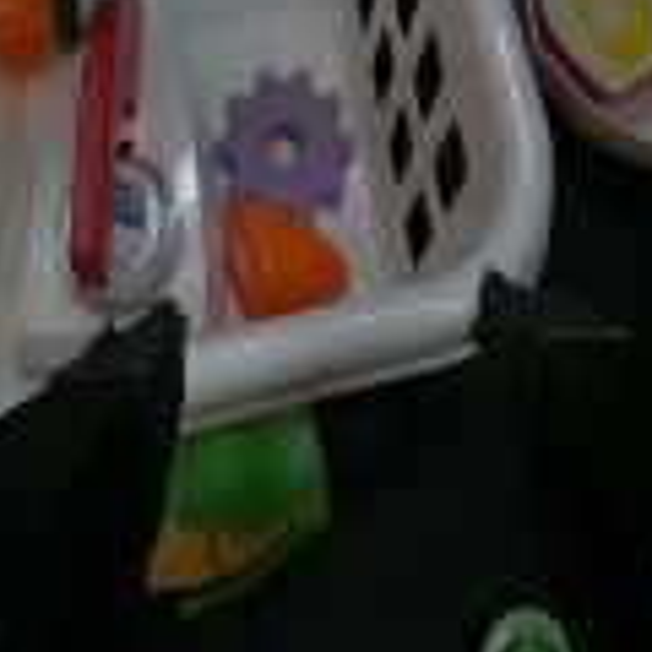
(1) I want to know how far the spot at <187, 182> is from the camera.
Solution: 12.3 inches
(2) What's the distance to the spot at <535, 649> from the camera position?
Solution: 11.8 inches
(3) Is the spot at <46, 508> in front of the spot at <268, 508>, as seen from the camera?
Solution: Yes
